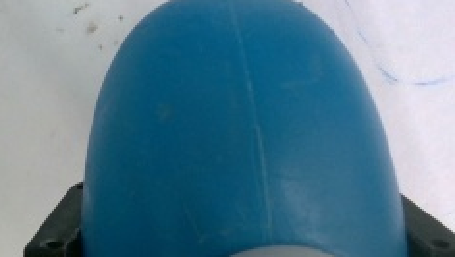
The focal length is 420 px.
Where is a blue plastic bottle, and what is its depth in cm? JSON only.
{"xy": [238, 157], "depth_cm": 7.0}
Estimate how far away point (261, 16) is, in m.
0.080
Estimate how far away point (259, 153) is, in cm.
7.0
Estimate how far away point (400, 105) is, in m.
0.222
